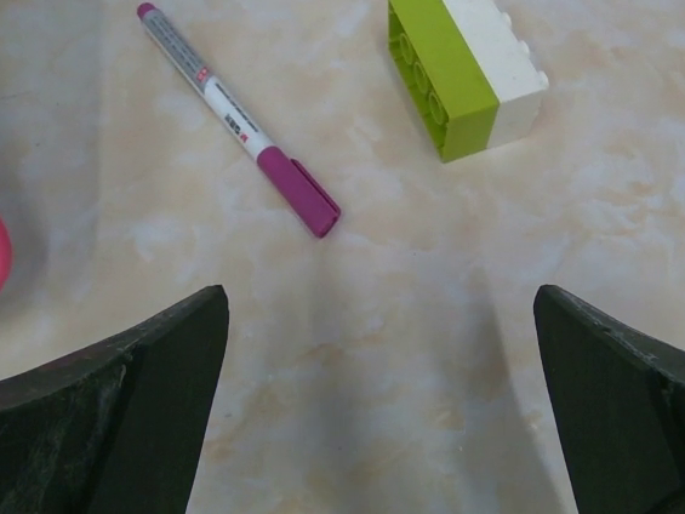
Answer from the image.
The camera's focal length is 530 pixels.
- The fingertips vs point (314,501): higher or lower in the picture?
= higher
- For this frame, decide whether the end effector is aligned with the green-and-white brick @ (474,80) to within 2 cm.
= no
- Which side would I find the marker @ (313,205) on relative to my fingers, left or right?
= left
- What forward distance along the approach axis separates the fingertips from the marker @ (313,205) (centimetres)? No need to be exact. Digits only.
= 5
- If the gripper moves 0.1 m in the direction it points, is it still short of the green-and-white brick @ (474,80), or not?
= no
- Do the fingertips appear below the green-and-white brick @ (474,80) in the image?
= yes
